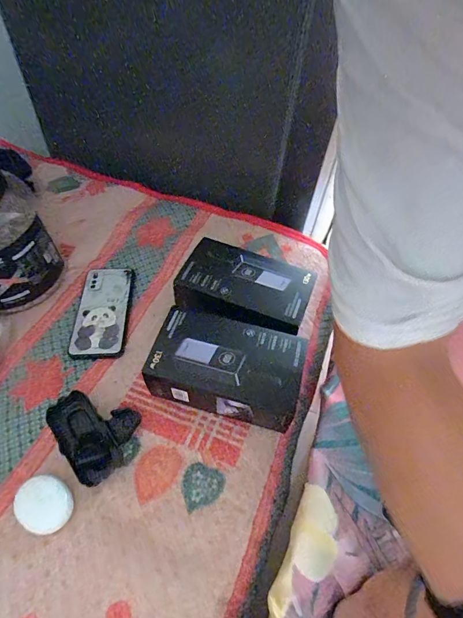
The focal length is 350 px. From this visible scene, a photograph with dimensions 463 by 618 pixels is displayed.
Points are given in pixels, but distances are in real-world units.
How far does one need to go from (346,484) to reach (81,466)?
29.8cm

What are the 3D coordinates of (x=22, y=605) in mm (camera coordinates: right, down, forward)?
(-193, 273, 321)

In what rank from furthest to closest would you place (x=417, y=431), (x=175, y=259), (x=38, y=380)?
(x=175, y=259)
(x=38, y=380)
(x=417, y=431)

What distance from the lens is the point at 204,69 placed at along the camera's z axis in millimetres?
440

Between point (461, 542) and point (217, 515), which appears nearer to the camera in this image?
point (461, 542)

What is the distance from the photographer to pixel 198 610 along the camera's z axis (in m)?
0.331

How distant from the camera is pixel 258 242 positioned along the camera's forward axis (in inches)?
24.56

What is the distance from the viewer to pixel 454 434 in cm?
22.9

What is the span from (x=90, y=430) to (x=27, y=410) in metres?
0.091

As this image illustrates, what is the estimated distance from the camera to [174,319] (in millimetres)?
438

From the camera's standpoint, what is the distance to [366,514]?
370mm

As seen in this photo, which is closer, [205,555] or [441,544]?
[441,544]

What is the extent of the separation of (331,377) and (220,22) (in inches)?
17.57

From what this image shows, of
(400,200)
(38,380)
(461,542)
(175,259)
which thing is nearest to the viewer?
(400,200)

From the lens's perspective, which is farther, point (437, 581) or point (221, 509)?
point (221, 509)

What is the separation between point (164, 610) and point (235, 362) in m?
0.245

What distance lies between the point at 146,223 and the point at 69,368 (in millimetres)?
298

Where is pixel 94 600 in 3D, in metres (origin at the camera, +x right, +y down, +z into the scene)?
(-0.129, 0.275, 0.329)

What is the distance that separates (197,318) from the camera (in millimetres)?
442

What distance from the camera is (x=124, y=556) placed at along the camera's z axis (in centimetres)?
35.2

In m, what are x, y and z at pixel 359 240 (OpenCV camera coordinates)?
(0.068, -0.036, 0.184)

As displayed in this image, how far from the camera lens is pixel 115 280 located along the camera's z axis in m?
0.569

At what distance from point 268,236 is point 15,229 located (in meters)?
0.395
